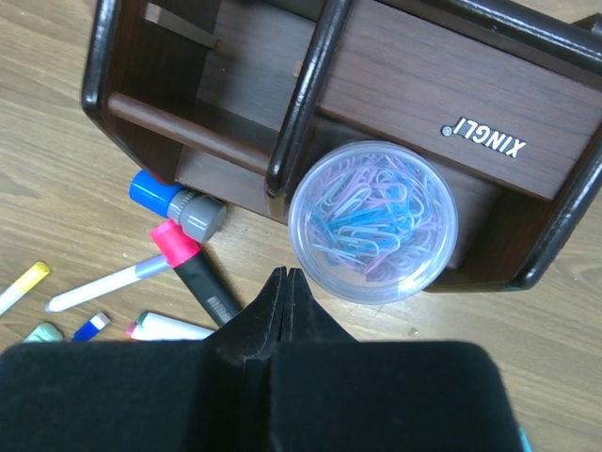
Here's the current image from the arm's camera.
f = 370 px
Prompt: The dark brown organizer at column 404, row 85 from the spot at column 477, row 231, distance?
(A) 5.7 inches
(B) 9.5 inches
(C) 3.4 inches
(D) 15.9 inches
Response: (C)

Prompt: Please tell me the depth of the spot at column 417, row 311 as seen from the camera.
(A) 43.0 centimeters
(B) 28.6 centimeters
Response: (B)

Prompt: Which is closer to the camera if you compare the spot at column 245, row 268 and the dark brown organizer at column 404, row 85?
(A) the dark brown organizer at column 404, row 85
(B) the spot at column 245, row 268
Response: (A)

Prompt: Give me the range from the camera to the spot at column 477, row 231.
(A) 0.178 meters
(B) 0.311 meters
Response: (A)

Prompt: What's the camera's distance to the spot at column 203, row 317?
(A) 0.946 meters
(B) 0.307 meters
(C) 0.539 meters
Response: (B)

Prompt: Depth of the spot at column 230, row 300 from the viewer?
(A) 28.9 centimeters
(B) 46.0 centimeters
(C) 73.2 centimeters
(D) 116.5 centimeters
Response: (A)

